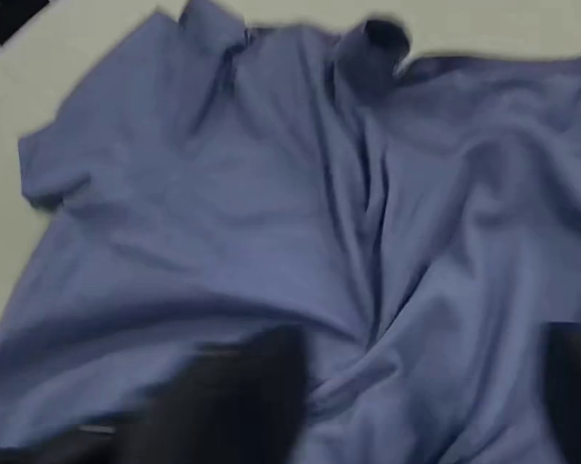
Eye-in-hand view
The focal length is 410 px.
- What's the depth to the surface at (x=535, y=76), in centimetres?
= 20.6
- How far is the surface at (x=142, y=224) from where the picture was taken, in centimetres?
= 22.0
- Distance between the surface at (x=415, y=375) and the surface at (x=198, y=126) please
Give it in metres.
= 0.187
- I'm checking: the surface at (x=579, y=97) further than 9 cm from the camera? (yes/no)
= yes
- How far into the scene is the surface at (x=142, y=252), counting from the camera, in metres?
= 0.210
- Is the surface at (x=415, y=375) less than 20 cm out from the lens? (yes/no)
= yes
